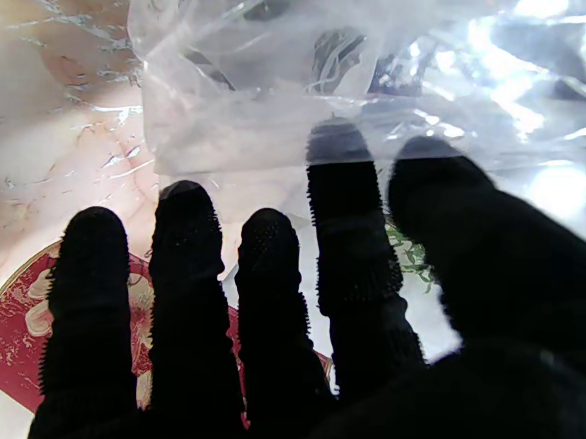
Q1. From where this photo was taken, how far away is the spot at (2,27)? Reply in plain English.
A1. The depth is 14.4 centimetres.

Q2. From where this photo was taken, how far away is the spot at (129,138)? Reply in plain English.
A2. The depth is 24.9 centimetres.

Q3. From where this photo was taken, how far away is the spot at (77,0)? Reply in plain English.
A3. The depth is 17.2 centimetres.

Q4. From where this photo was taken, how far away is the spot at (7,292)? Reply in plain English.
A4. The depth is 19.1 centimetres.

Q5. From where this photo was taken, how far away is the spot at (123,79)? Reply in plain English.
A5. The depth is 22.2 centimetres.

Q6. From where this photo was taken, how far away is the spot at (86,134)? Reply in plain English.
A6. The depth is 21.1 centimetres.

